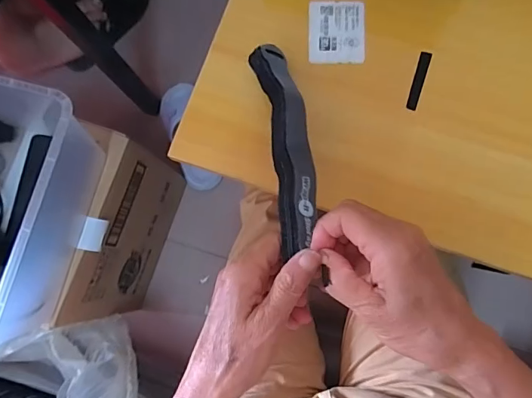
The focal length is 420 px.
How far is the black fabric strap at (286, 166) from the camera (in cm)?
31.4
